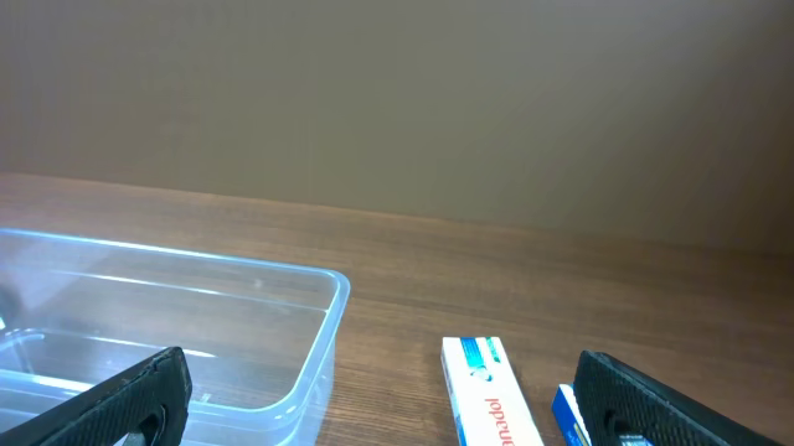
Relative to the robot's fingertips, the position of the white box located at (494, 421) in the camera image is lower.
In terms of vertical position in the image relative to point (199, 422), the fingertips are further up.
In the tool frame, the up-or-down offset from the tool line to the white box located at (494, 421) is 17.2 centimeters down.
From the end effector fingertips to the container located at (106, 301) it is 33.5 centimeters.
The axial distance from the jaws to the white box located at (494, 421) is 12.4 centimeters.
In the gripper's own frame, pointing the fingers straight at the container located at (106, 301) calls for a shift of 23.9 centimeters left and 12.6 centimeters down.
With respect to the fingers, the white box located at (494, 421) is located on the right.
